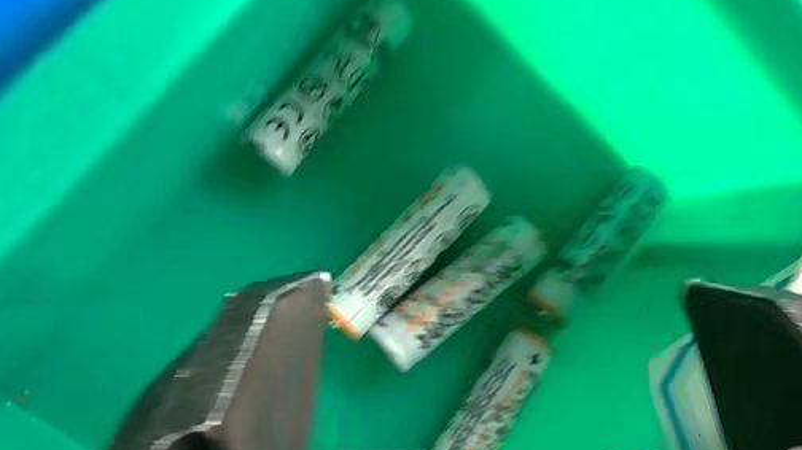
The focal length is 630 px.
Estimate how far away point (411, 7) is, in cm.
22.4
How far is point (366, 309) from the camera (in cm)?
21.3
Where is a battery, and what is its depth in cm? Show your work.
Position in the image: (369, 288)
Edges: (334, 323), (478, 179)
Size in pixels = √((478 − 334)² + (323 − 179)²) = 204 px
Physical size ≈ 7.3 cm
Distance from the camera = focal length × physical size / size in pixels = 630 × 7.3 / 204 = 22.5 cm
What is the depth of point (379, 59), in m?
0.216
